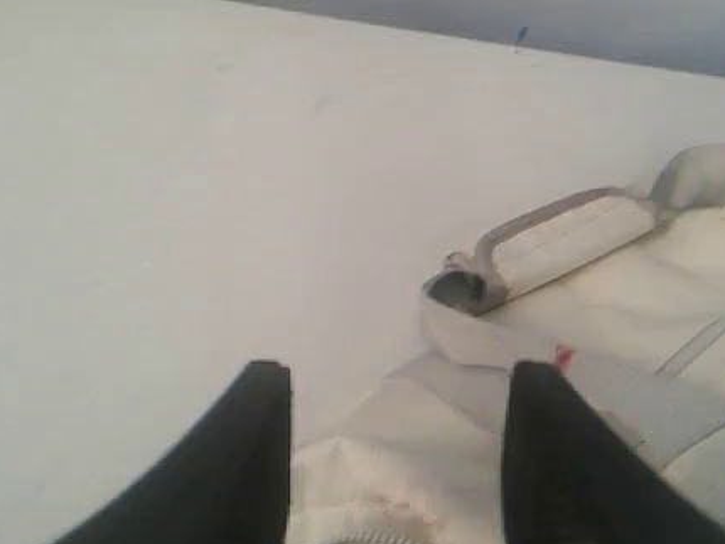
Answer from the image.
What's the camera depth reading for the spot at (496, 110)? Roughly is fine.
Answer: Roughly 0.52 m
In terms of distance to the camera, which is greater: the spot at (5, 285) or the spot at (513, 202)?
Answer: The spot at (513, 202)
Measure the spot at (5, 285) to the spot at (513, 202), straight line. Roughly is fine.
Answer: Roughly 0.27 m
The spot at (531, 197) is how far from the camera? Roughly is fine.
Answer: Roughly 0.49 m
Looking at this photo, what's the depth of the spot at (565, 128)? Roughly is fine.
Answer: Roughly 0.52 m
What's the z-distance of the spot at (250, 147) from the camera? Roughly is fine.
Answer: Roughly 0.46 m
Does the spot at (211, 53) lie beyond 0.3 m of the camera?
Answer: Yes
